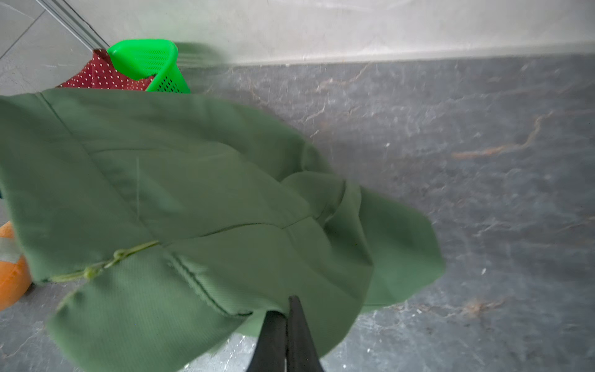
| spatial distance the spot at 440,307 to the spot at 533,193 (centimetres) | 16 |
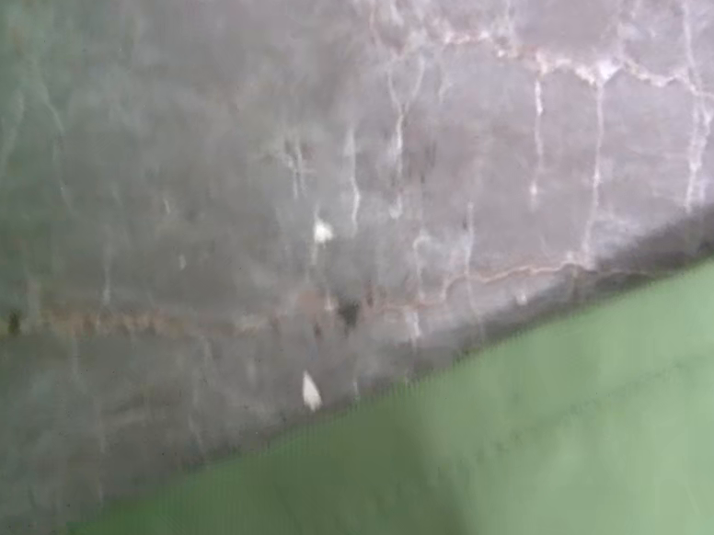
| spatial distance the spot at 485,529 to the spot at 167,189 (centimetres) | 7 |
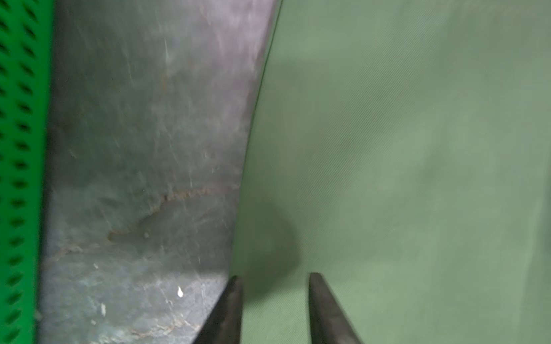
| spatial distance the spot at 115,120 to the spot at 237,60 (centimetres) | 7 |
